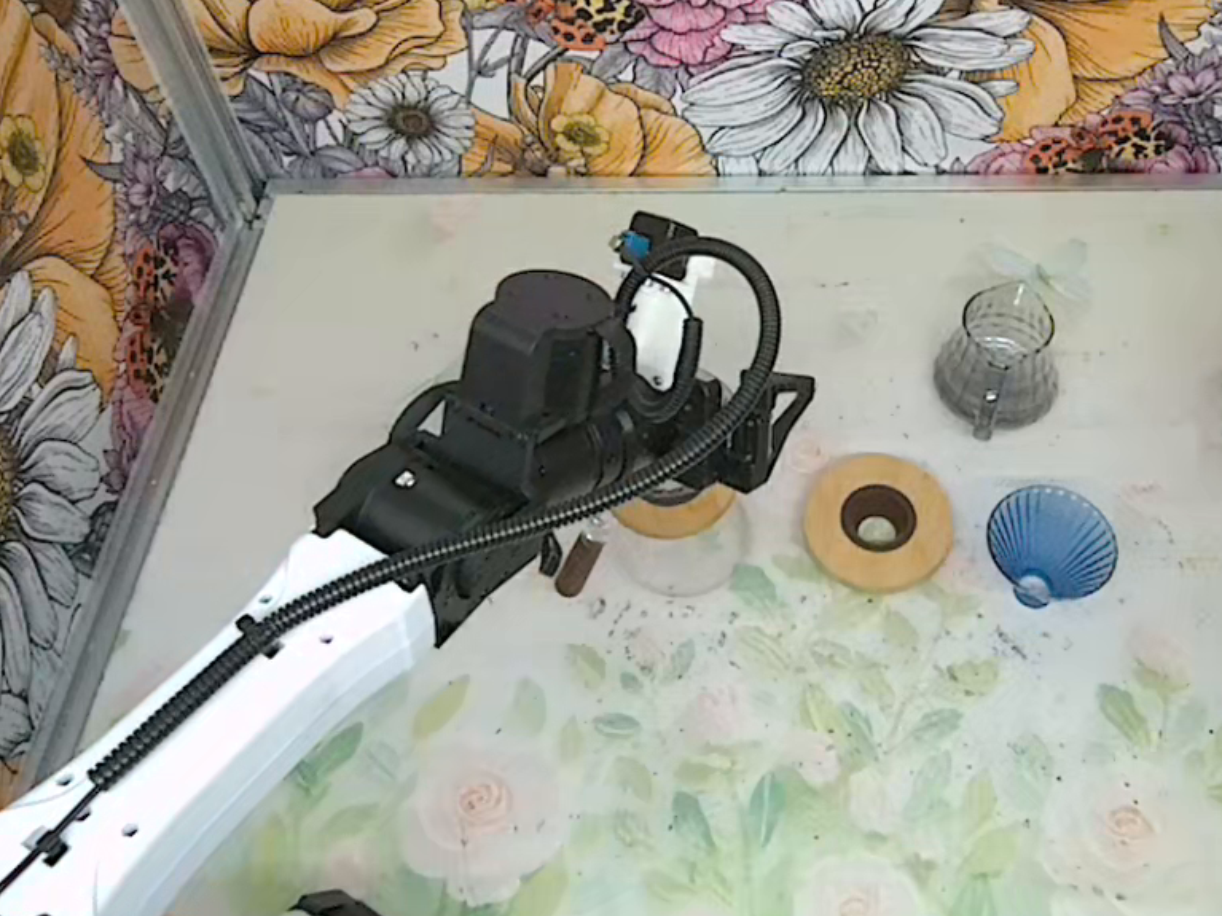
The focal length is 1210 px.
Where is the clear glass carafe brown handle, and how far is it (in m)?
(701, 563), 0.972 m
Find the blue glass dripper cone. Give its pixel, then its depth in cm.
(1047, 544), 93.8 cm
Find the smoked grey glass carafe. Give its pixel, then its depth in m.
(998, 376), 0.992 m
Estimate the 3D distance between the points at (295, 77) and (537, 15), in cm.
25.5
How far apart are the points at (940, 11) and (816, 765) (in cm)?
66.5
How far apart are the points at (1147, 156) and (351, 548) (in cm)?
97.7
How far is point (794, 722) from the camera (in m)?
0.888
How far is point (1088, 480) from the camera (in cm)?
103.8
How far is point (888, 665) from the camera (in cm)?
91.6
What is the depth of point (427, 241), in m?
1.248
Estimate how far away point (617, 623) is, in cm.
93.8
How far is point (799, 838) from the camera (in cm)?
83.8
